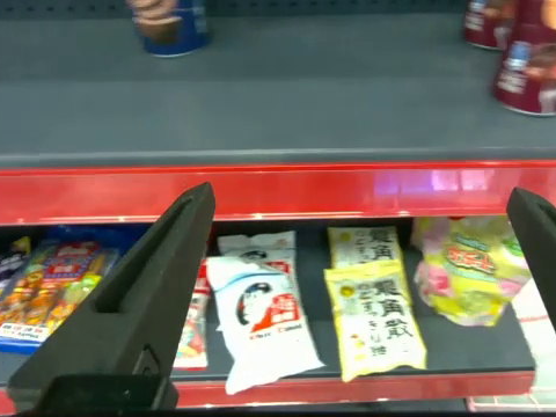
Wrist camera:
- In this image, is the white packet located at (270, 345) narrower than 8.5 cm? Yes or no?
- no
- How far does the white packet located at (270, 345) extend at its longest? Answer in centimetres.
- 19.0 cm
- For this image, determine the depth of the yellow candy bag located at (380, 342). Answer in centimetres.
- 55.1 cm
- From the camera's point of view, is the blue can located at (169, 21) or the white packet located at (270, 345) farther away?
- the white packet
- Not the length, the width: how wide is the yellow candy bag located at (380, 342)? Answer in centimetres.
- 11.9 cm
